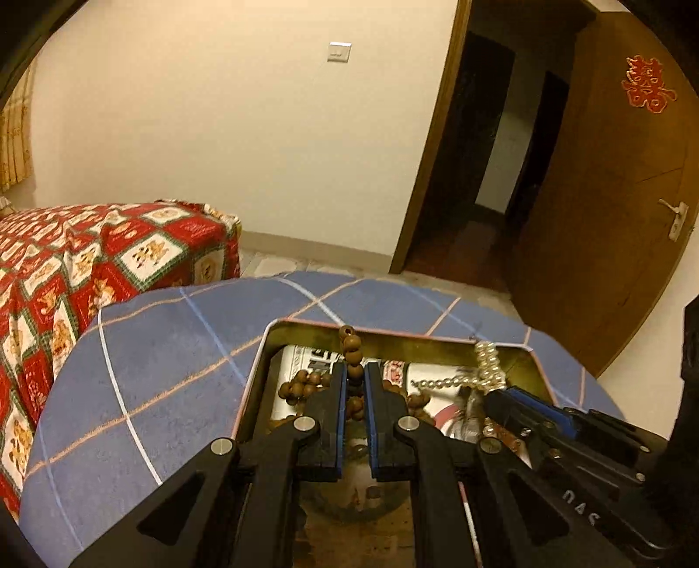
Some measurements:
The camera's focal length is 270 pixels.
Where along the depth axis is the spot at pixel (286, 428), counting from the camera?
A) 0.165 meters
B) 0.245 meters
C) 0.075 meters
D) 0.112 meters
C) 0.075 meters
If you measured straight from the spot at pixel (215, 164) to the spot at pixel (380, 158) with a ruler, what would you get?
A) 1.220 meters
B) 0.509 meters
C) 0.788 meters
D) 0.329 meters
C) 0.788 meters
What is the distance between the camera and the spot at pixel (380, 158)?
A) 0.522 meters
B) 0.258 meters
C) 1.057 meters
C) 1.057 meters
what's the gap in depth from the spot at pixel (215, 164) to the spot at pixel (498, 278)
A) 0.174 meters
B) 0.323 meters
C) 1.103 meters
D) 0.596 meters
D) 0.596 meters
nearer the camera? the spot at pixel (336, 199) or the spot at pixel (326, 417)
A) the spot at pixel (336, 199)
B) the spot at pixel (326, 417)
B) the spot at pixel (326, 417)
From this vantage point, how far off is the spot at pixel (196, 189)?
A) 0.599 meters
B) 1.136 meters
B) 1.136 meters
